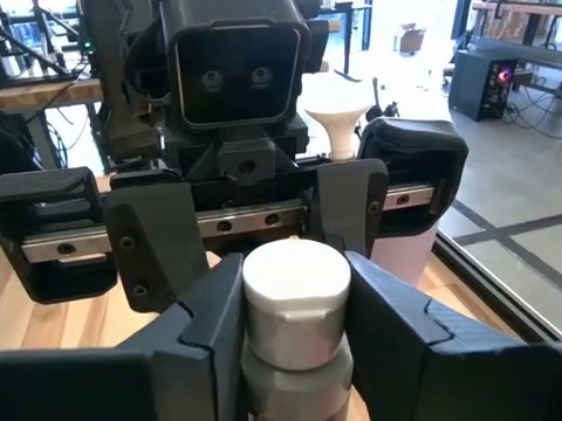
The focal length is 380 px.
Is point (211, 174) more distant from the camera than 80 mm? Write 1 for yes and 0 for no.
1

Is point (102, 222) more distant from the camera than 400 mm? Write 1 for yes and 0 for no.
0

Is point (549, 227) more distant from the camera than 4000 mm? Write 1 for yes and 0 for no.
0

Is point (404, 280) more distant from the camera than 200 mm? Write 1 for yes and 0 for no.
1

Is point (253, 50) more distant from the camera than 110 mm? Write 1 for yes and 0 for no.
1

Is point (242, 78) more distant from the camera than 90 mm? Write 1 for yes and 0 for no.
1

